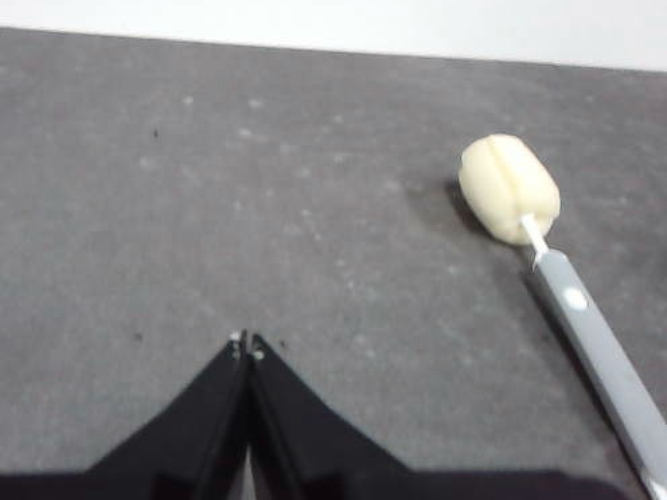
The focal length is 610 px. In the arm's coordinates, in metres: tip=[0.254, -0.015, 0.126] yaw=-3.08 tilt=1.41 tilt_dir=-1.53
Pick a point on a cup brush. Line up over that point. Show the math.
Cup brush: pixel (561, 270)
Where the gripper would land: below the picture
Offset right in the picture: about 0.188 m
Offset up in the picture: about 0.189 m
Picture right, in the arm's axes = (cos(yaw), sin(yaw)) = (cos(-3.08), sin(-3.08)) = (-0.998, -0.062)
Picture up, in the arm's axes = (-sin(yaw), cos(yaw)) = (0.062, -0.998)
Move = offset right * picture right + offset up * picture up = 0.188 * (-0.998, -0.062) + 0.189 * (0.062, -0.998) = (-0.176, -0.200) m
Goal = tip + move = (0.254, -0.015) + (-0.176, -0.200) = (0.078, -0.215) m
Length of the move = sqrt((-0.176)^2 + (-0.200)^2) = 0.266 m
Lined up before moving (within 0.02 m)? 0.266 >= 0.02, so no
